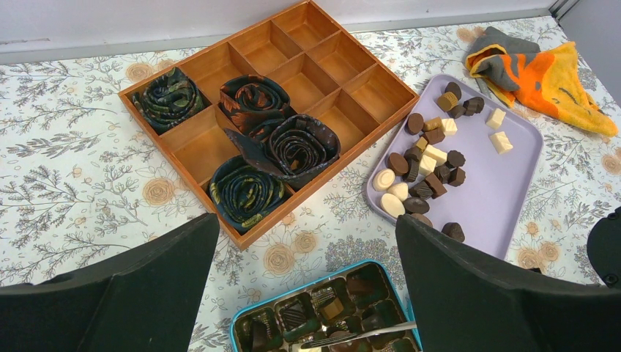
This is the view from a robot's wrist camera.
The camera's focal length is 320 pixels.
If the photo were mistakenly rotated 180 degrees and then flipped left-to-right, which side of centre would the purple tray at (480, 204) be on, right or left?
Right.

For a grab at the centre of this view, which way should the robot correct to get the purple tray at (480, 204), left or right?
Right.

